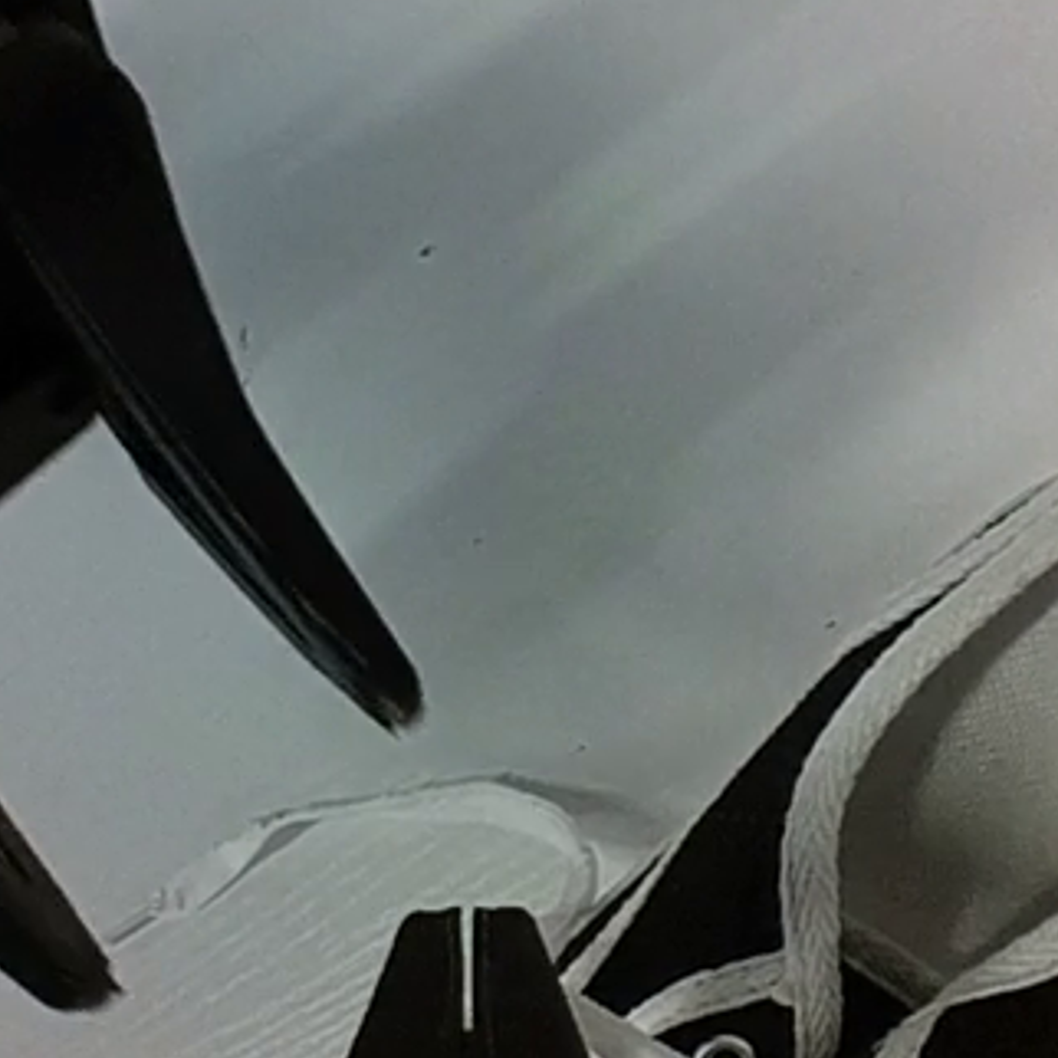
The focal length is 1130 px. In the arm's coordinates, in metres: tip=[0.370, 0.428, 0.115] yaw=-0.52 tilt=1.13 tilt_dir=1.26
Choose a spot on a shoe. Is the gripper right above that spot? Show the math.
Shoe: at (915, 931)
Going straight down, the gripper lands at: (645, 995)
Gap right in the picture ≈ 0.035 m
Gap up in the picture ≈ 0.006 m
Picture right, in the arm's axes = (cos(yaw), sin(yaw)) = (cos(-0.52), sin(-0.52)) = (0.868, -0.497)
Picture up, in the arm's axes = (-sin(yaw), cos(yaw)) = (0.497, 0.868)
Move = gap right * picture right + gap up * picture up = 0.035 * (0.868, -0.497) + 0.006 * (0.497, 0.868) = (0.033, -0.012) m
Goal = tip + move = (0.370, 0.428) + (0.033, -0.012) = (0.403, 0.416) m
Distance to move = sqrt(0.033^2 + (-0.012)^2) = 0.035 m
Lined up (within 0.02 m)? 0.035 >= 0.02, so no
